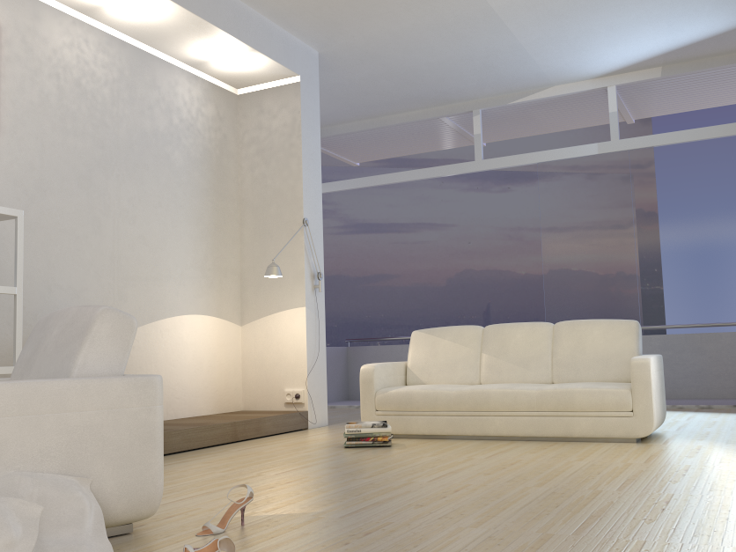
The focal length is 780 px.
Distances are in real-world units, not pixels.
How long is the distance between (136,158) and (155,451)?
3878 mm

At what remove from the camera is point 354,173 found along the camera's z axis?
13.9m

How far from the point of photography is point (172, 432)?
5.32m

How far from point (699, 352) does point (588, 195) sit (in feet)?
6.61

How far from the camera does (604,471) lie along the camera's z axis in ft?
13.1

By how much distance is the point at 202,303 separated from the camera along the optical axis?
684cm

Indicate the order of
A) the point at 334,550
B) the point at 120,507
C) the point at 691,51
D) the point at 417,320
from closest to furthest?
the point at 334,550 → the point at 120,507 → the point at 691,51 → the point at 417,320

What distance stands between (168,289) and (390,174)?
3.95 metres

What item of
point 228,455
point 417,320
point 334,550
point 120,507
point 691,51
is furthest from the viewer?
point 417,320

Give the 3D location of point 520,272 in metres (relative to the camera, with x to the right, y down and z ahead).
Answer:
(2.83, -0.06, 14.45)

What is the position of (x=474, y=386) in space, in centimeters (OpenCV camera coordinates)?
(78, 82, 576)

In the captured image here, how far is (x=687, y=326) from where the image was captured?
7992 millimetres

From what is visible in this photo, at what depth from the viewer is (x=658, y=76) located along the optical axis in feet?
27.2

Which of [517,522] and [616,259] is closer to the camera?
[517,522]

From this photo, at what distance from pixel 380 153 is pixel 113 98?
5.52 m

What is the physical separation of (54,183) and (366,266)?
28.2 feet

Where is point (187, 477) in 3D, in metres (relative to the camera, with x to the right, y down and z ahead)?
(-0.98, 1.09, 4.23)

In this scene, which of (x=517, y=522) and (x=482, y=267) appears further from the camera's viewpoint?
(x=482, y=267)

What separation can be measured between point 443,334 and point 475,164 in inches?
128

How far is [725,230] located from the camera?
790 cm

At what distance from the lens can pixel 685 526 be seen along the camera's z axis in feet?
8.87

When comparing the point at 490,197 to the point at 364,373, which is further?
the point at 490,197

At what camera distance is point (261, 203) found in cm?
732
